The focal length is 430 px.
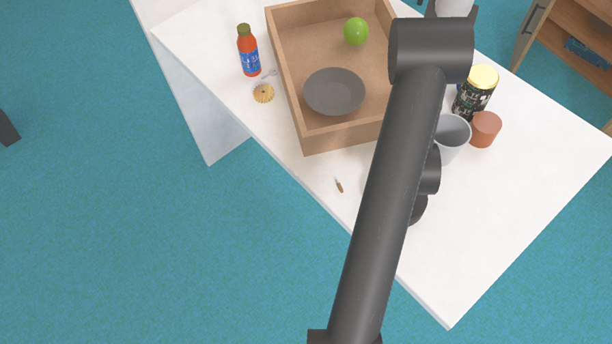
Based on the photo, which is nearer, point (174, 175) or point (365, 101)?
point (365, 101)

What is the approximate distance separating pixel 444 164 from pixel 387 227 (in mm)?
405

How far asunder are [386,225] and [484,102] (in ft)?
1.601

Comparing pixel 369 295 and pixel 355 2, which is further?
pixel 355 2

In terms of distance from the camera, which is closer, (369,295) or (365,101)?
(369,295)

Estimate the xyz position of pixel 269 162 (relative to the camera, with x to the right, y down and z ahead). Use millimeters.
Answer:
(-149, -40, 1762)

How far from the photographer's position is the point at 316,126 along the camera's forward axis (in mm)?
966

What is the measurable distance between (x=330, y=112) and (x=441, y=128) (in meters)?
0.239

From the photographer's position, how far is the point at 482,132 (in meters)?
0.881

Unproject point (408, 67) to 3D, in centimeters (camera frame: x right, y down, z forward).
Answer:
(13.5, -13.7, 56.7)

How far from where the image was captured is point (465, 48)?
55.2 centimetres

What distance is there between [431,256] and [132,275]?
1.153 metres

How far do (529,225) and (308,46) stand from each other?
651 mm

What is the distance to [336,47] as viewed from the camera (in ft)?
3.552

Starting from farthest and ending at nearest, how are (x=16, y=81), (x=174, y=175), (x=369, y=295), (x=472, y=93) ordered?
(x=16, y=81) → (x=174, y=175) → (x=472, y=93) → (x=369, y=295)

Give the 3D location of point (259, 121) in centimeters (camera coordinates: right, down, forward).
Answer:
(-10.7, -11.4, 98.2)

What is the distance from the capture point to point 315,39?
1099 mm

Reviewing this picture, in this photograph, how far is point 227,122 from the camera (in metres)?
1.647

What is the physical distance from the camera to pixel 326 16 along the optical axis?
1.116 metres

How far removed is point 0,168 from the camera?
179.5 centimetres

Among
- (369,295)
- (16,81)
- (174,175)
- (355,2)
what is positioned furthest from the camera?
(16,81)

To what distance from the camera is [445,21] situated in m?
0.564

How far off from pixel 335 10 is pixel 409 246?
2.086 ft
